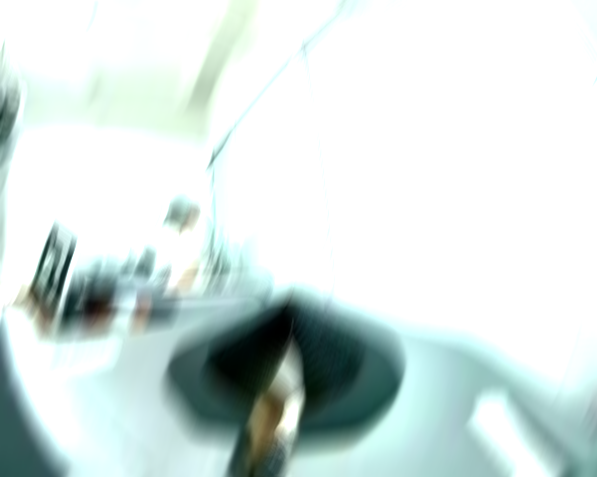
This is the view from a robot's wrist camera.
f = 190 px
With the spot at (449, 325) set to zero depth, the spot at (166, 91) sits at 58.0 inches.
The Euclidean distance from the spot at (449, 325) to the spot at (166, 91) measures 148.9 inches.
